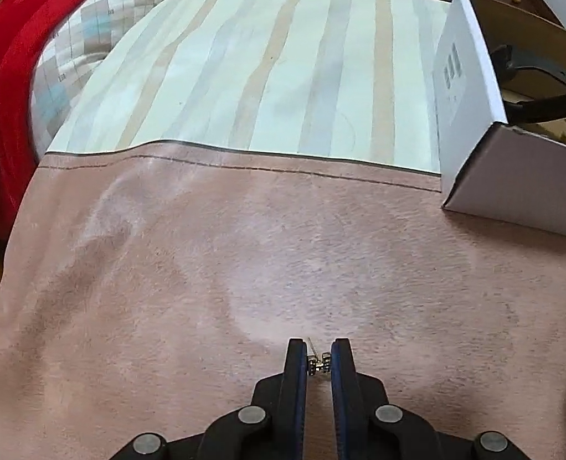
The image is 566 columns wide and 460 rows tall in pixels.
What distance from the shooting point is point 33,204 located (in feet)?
0.606

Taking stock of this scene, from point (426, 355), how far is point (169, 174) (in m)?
0.160

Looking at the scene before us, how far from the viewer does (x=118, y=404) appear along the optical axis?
13.2 centimetres

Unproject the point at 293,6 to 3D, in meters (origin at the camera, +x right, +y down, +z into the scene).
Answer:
(0.004, -0.192, 0.245)

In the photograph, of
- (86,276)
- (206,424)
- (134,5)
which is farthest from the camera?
(134,5)

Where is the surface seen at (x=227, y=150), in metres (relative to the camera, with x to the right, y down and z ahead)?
(-0.031, -0.044, 0.183)

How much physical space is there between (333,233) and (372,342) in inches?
2.12

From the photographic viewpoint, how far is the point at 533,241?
0.481 ft

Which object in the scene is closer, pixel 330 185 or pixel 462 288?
pixel 462 288

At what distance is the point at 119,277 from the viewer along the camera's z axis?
15.8cm

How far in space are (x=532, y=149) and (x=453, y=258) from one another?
0.067 meters

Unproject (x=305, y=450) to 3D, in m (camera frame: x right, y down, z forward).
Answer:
(0.008, 0.091, 0.120)

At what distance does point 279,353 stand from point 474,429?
0.316 ft

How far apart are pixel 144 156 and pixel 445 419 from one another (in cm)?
20.9

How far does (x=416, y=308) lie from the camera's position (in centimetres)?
14.0

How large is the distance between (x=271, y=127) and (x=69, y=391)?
181 millimetres

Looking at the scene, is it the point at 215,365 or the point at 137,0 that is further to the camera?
the point at 137,0

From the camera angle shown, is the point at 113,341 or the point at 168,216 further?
the point at 168,216

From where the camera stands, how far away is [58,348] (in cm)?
14.4

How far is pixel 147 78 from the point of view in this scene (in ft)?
0.719

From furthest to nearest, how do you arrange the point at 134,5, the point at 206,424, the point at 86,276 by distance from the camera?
1. the point at 134,5
2. the point at 86,276
3. the point at 206,424

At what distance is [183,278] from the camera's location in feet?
0.511

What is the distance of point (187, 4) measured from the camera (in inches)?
10.51
